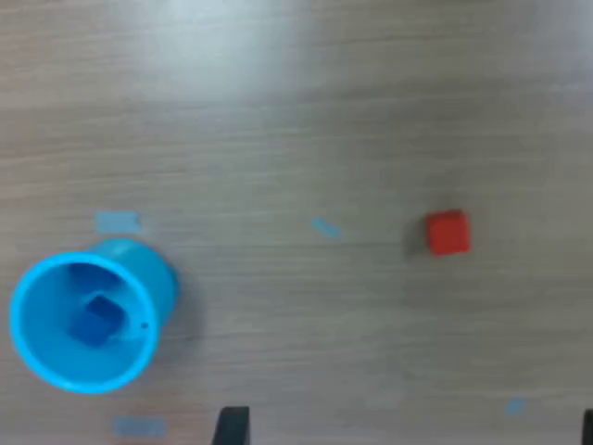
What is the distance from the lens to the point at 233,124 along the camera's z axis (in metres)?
0.412

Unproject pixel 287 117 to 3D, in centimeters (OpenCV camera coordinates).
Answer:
(-0.6, -7.7, 40.8)

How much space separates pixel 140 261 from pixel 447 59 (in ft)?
0.840

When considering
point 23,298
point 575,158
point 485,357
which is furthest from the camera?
point 485,357

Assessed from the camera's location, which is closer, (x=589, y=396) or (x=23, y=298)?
(x=23, y=298)

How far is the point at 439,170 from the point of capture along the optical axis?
411 mm

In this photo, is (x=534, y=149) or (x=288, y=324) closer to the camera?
(x=534, y=149)

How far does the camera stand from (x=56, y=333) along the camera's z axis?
1.362ft

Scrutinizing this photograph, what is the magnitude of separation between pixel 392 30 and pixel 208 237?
201mm

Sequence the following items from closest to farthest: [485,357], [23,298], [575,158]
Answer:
[23,298] → [575,158] → [485,357]

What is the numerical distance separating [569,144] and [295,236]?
0.674 feet

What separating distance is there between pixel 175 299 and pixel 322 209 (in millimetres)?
135

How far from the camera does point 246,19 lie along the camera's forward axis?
0.394 meters

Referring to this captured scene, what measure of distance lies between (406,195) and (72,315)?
0.877 feet

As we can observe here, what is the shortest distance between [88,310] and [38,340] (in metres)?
0.040

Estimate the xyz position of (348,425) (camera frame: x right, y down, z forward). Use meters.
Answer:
(0.044, 0.164, 0.466)

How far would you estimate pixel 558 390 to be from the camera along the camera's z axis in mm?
448

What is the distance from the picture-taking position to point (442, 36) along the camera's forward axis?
39.0cm

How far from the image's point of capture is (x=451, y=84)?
39.7cm

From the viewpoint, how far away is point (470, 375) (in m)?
0.449

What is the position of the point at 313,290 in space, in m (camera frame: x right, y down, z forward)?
(0.014, 0.052, 0.439)

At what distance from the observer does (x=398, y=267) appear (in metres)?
0.431
